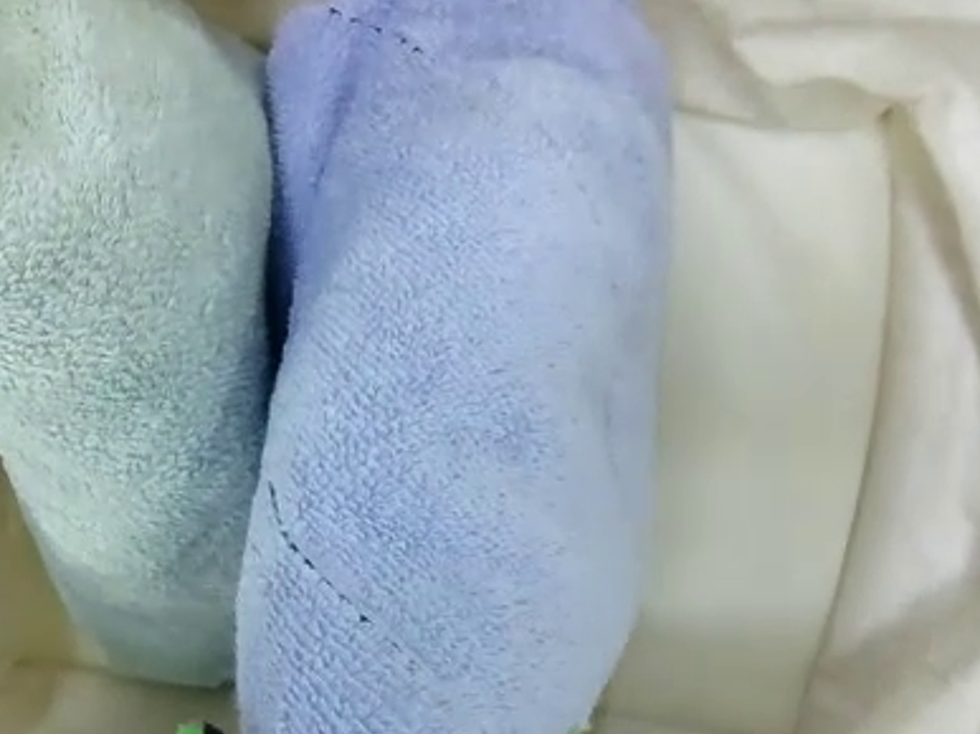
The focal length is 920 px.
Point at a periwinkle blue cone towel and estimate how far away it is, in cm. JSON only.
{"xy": [472, 120], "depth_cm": 14.5}
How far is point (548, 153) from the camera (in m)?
0.14
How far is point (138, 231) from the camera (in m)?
0.14
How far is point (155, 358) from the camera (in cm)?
15.2
